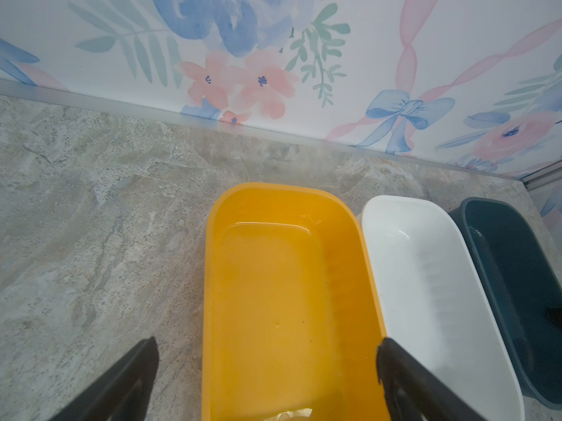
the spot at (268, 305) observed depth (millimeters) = 251
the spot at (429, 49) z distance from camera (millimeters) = 307
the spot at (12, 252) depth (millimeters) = 187
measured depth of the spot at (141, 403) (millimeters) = 78
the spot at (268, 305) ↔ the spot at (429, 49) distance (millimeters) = 347
